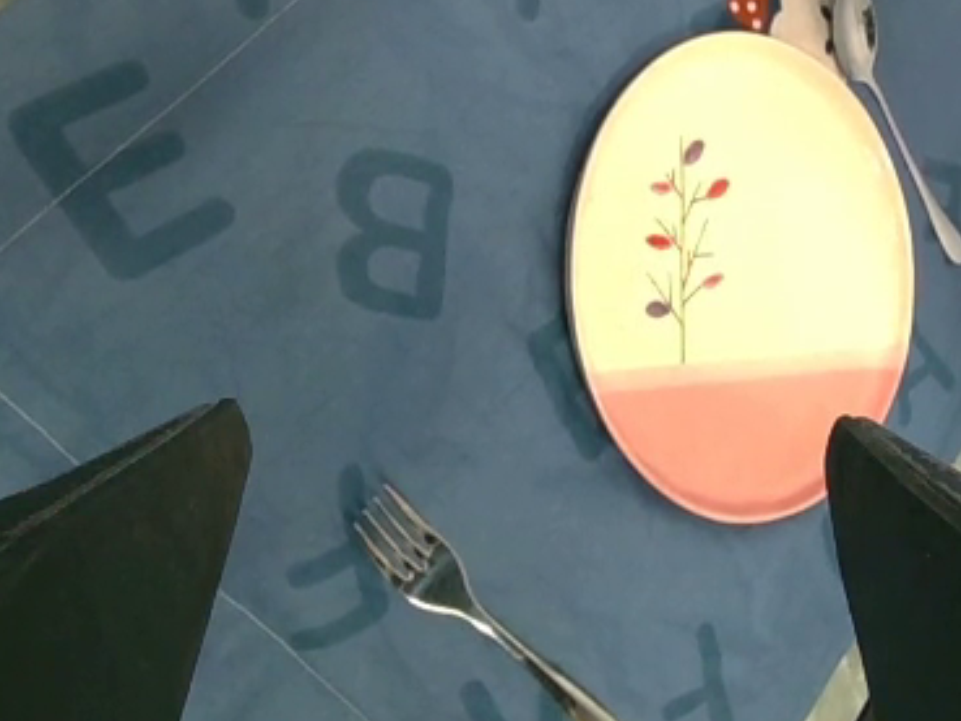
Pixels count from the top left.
For the longest reach from an image edge to the pink-and-cream plate seen at [740, 235], should the arm enter from the right or left edge?
Answer: Left
From the camera's view, which side of the fork seen at [410, 553] should you push, right or left, to slide it toward the spoon seen at [855, 14]?
Answer: Left
Would pushing the spoon seen at [855, 14] away from the fork seen at [410, 553] send it rightward in this image?
Answer: Yes
